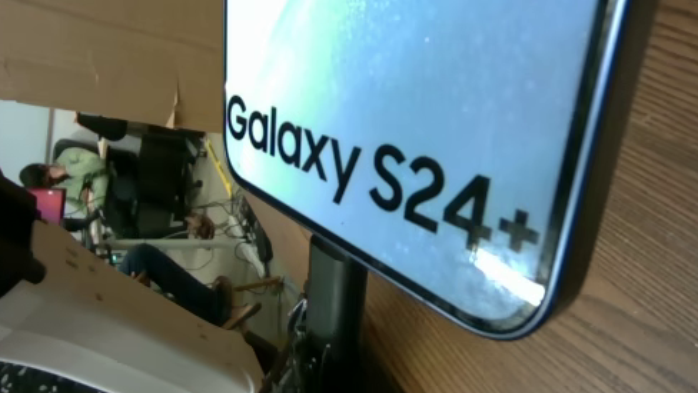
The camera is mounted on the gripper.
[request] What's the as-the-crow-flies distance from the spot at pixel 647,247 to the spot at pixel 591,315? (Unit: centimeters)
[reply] 5.6 cm
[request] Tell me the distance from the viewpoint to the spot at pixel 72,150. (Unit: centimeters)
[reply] 337.5 cm
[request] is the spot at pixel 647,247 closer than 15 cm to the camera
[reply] no
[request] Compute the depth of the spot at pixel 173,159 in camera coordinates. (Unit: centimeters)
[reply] 356.7 cm
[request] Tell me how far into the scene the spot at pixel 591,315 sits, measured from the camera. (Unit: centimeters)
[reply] 29.9 cm
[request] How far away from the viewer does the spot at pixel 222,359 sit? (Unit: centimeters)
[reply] 32.0 cm
